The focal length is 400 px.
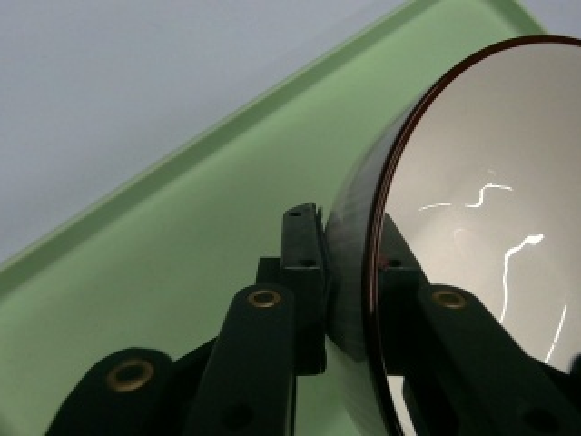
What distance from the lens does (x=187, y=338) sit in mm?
197

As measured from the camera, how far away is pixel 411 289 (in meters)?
0.08

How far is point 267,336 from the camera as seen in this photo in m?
0.06

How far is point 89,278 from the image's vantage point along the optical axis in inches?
7.44

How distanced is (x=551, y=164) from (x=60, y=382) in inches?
9.42

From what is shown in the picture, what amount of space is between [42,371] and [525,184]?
0.764 feet

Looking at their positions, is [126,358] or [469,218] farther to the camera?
[469,218]

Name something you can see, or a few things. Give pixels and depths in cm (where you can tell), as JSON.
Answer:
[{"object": "bowl", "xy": [536, 209], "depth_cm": 18.0}, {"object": "tray", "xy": [173, 246]}]

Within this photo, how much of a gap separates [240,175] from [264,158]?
0.059ft

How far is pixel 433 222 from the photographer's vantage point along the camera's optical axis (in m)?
0.18

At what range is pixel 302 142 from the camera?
0.24 meters

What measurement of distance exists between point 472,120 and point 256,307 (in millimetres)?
128

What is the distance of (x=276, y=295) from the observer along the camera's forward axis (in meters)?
0.08

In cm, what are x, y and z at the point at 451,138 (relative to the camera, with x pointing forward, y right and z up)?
(16.0, 6.6, 3.2)

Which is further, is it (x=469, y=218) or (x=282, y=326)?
(x=469, y=218)

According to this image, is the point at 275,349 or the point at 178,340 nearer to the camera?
the point at 275,349

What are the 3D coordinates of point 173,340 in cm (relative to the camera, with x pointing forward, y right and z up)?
(19.4, -5.8, -6.0)

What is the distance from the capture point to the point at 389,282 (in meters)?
0.08
